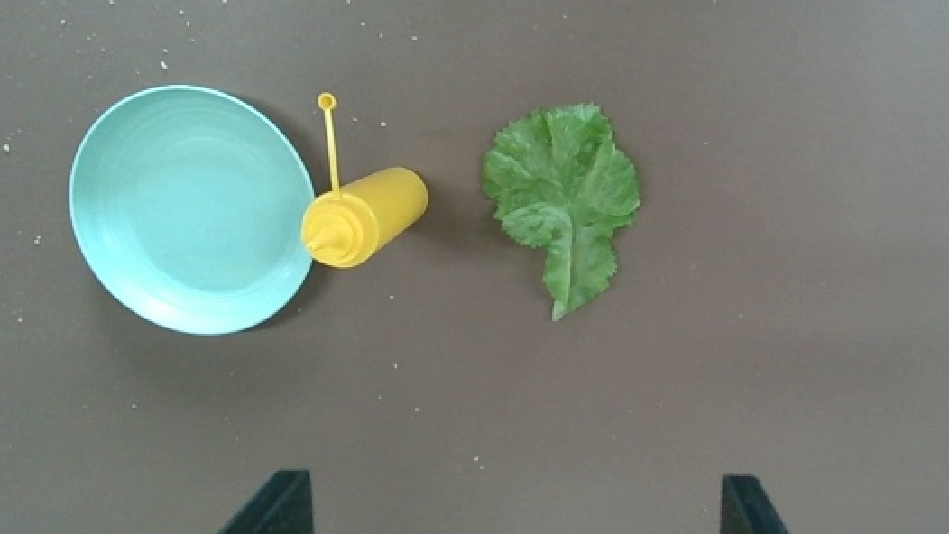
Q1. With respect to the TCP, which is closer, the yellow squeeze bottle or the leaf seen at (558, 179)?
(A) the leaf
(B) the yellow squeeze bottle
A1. B

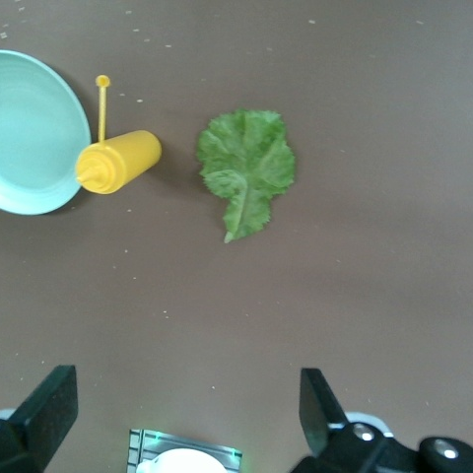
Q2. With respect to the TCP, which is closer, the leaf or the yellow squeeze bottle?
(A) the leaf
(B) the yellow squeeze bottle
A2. B

